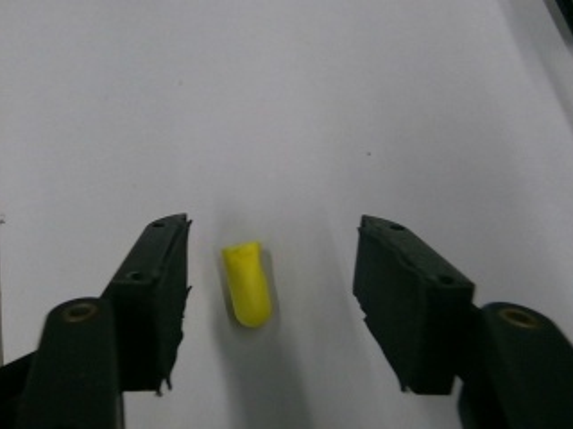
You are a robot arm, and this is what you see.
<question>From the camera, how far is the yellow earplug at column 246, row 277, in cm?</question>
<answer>11.6 centimetres.</answer>
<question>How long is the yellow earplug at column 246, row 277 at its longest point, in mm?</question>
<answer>24 millimetres.</answer>
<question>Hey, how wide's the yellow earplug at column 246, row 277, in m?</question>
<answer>0.011 metres.</answer>
